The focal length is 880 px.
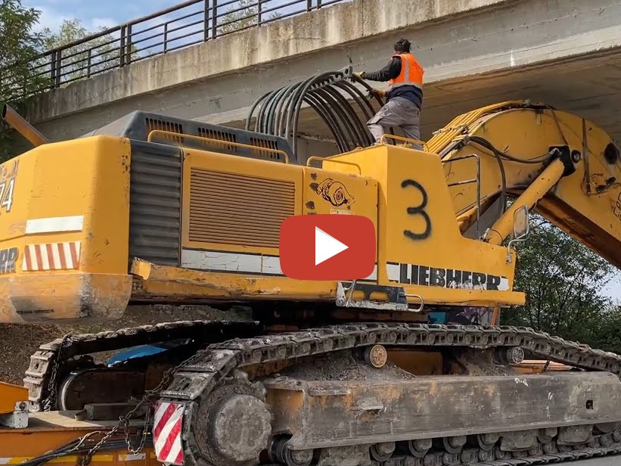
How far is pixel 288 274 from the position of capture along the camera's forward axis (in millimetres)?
7481

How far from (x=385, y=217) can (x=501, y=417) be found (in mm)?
2186

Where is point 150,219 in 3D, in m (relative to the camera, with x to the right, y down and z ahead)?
(-1.24, -0.11, 6.86)

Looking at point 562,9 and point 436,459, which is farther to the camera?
point 562,9

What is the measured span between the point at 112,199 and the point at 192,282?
2.94 ft

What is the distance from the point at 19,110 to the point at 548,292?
500 inches

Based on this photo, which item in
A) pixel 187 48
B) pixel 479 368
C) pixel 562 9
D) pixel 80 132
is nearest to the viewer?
pixel 479 368

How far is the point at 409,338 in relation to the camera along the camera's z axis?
7868 mm

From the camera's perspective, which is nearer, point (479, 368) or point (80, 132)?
point (479, 368)

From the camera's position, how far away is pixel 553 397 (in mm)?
8640

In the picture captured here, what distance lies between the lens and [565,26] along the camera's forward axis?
10.9m

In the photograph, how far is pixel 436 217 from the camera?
8427 mm

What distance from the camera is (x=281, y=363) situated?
7.51 metres

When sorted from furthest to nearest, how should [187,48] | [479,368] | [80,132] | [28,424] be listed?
[80,132] → [187,48] → [479,368] → [28,424]

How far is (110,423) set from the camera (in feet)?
25.1

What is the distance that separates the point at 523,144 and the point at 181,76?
7295 millimetres

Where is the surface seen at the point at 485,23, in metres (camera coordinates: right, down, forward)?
(2.34, -2.80, 11.72)

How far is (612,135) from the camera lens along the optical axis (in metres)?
15.4

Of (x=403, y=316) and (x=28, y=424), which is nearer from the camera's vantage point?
(x=28, y=424)

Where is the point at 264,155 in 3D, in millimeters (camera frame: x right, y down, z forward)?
(-411, -692, 7873)

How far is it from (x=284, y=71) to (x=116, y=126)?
6.94m

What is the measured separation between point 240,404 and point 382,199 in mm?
2412

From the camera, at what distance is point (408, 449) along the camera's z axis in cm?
776
